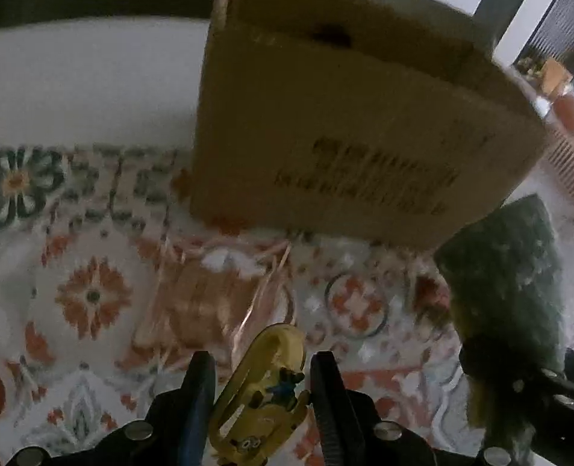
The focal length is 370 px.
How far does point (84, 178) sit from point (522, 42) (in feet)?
9.775

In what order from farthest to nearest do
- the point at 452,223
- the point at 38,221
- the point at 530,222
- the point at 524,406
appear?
1. the point at 452,223
2. the point at 38,221
3. the point at 530,222
4. the point at 524,406

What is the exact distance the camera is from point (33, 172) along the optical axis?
258mm

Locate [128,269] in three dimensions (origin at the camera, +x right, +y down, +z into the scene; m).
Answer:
(-0.107, 0.023, 0.234)

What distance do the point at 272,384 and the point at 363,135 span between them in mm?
155

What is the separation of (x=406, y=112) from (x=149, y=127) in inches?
9.12

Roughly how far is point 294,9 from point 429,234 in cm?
21.5

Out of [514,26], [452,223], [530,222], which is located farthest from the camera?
[514,26]

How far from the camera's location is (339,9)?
0.268 m

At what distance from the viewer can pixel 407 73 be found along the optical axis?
0.170 metres

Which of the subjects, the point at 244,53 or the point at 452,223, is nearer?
the point at 244,53

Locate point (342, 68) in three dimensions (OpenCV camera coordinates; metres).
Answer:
(0.028, -0.081, 0.169)

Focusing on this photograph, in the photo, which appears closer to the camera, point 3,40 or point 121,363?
point 121,363

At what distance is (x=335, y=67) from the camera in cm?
16.9

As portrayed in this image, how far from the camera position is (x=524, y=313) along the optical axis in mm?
131

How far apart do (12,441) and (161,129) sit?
11.08 inches

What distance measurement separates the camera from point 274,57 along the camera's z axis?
0.164 meters

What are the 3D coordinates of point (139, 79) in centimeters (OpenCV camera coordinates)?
(-15.7, -17.2, 35.9)

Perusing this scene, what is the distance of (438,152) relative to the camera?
214mm

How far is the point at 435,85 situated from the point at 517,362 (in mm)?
139

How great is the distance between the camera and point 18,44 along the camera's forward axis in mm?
367

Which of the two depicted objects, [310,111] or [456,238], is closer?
[456,238]

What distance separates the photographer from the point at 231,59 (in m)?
0.164
